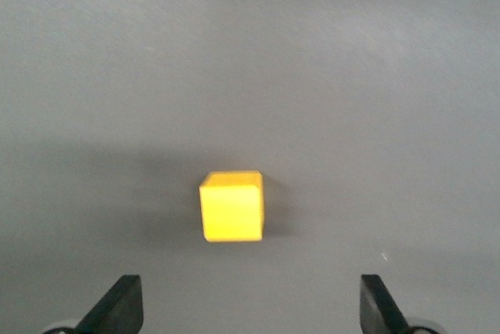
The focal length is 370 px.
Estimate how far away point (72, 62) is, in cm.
35.1
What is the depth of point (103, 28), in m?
0.344
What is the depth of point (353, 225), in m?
0.378
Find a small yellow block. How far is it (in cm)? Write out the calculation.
Pixel: (230, 193)
Opposite edges: (231, 171), (231, 241)
Apparent size = 241 - 171 = 70 px
Physical size ≈ 6.6 cm
Distance = focal length * physical size / apparent size = 370 * 6.6 / 70 = 34.9 cm
